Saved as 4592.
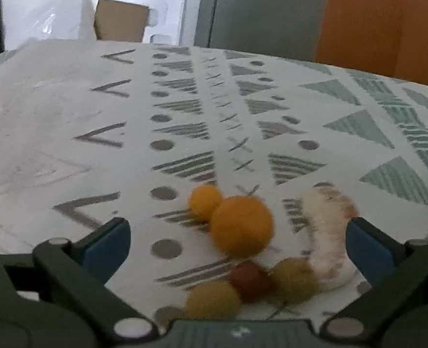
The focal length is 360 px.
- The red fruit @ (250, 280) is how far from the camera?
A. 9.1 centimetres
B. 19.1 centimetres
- B.
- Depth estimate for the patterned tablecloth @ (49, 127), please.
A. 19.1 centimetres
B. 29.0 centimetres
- B.
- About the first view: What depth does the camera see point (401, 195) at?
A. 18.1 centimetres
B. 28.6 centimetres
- B.
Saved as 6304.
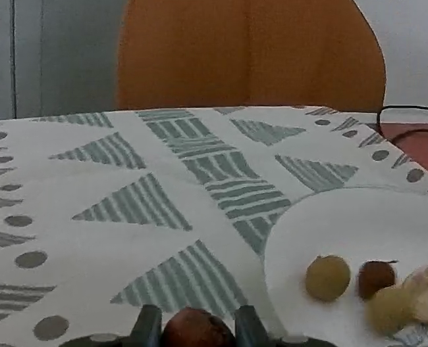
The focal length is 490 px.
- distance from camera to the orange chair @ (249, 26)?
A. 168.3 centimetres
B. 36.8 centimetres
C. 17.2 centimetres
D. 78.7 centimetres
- D.
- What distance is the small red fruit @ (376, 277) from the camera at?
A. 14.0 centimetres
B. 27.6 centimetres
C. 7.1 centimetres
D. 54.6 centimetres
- B.
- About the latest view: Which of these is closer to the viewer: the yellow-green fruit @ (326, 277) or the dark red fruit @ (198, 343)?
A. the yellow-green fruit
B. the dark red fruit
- B.
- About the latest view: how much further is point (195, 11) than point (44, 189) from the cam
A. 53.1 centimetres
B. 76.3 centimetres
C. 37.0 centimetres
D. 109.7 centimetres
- C.
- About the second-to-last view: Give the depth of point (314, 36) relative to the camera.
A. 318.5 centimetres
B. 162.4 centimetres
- B.
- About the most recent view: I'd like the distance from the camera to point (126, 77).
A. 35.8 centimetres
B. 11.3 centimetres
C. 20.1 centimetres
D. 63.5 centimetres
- D.
